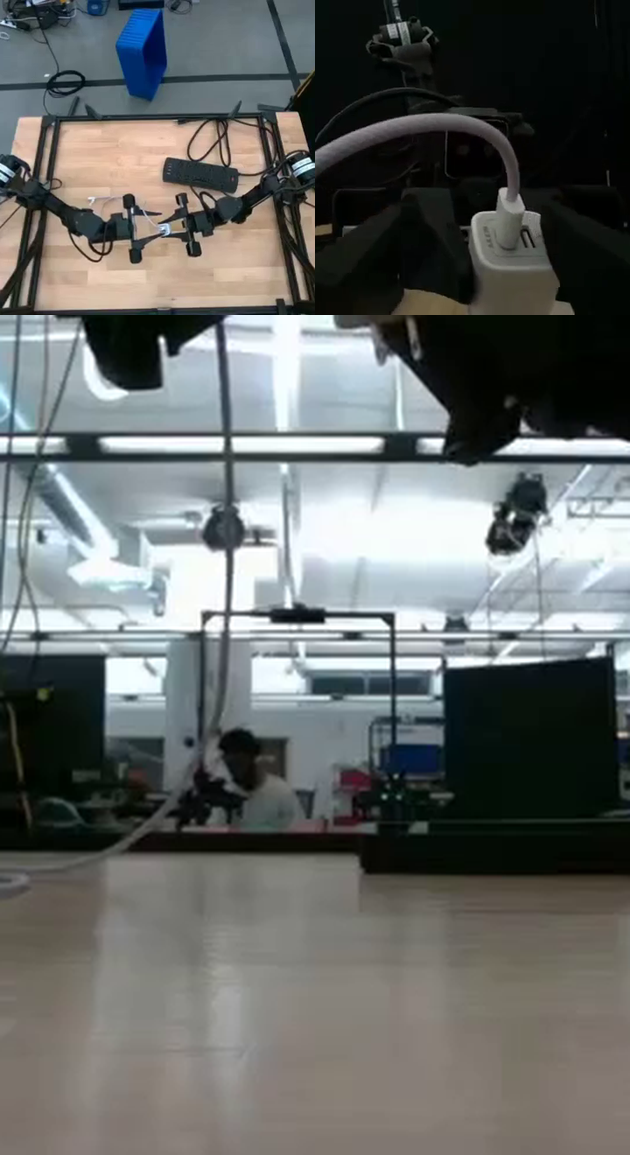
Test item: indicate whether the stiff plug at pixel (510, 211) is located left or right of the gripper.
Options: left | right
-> right
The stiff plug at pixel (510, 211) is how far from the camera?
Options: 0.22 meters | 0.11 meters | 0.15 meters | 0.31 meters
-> 0.11 meters
